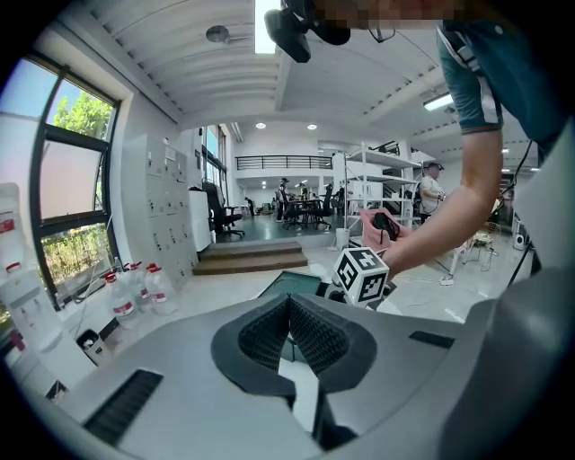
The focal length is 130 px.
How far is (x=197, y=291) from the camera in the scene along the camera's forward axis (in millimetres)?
1583

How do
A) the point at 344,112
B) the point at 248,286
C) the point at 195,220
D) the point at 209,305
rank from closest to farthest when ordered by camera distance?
the point at 209,305
the point at 248,286
the point at 195,220
the point at 344,112

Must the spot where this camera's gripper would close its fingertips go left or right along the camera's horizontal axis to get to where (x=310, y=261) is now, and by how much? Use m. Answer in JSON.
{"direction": "right", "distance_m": 0.395}

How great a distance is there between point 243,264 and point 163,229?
132.7 cm

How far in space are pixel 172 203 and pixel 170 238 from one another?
485 mm

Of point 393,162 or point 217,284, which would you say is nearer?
point 217,284

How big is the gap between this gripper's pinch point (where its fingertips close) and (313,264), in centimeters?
249.0

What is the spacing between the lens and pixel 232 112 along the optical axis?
2.093 meters

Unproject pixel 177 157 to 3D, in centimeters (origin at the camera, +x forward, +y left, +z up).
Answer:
(153.4, 166.6, 106.8)

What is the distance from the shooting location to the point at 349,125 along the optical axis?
105.40 inches

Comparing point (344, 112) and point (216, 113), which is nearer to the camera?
point (216, 113)

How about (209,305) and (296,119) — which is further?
(296,119)

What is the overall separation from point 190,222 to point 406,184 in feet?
18.023

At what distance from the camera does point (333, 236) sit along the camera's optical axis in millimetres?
3335

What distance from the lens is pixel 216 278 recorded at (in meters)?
1.969

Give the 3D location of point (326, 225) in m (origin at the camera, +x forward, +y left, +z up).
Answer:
(4.350, -1.202, 0.144)

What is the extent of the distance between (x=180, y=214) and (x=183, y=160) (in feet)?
2.911

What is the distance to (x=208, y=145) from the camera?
4.177 meters

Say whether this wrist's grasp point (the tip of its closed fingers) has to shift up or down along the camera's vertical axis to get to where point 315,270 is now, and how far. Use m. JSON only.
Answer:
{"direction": "down", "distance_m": 0.660}

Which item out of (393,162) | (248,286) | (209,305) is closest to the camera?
(209,305)

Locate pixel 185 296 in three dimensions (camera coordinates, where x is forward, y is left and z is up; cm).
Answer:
(143.1, 138.2, -89.7)

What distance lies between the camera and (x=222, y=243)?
275.5cm

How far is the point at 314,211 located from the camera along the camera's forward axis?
13.418 feet

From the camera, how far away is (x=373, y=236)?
208.0 centimetres

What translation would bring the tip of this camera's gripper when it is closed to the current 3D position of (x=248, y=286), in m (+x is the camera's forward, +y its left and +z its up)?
(1.684, 0.593, -0.750)

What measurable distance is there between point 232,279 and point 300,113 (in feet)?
11.379

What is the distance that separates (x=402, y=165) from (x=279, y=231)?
4.001 m
